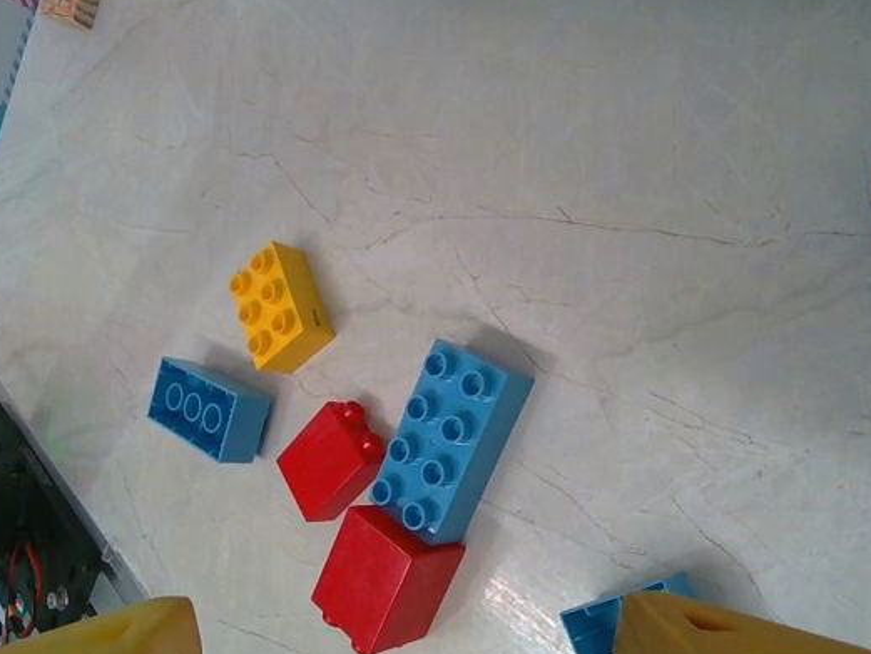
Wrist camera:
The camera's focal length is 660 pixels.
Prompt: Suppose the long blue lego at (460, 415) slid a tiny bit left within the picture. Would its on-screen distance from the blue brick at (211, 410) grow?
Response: no

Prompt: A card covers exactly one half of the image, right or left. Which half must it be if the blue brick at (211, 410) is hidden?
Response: left

